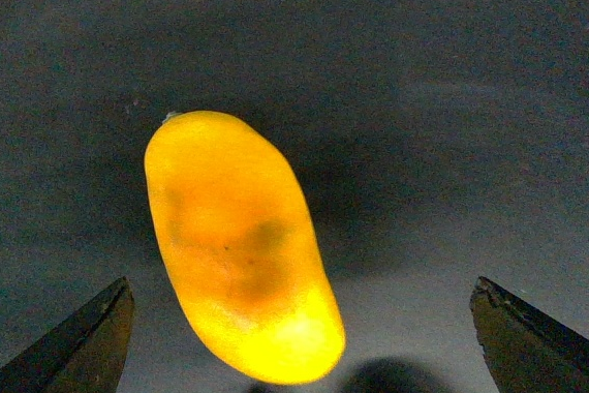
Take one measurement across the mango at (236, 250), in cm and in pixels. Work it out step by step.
Physical size ≈ 5.8 cm
Endpoints: (168, 271), (312, 227)
Size in the image = sqrt((312 - 168)^2 + (271 - 227)^2) = 151 px
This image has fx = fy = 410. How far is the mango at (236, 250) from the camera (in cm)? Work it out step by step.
Distance from the camera = focal length * physical size / size in the image = 410 * 5.8 / 151 = 15.7 cm
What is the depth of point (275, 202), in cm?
15.5
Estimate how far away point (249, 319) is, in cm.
14.6
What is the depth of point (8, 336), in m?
0.20
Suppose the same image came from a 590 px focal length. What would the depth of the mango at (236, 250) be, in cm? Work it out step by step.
Distance from the camera = focal length * physical size / size in the image = 590 * 5.8 / 151 = 22.7 cm
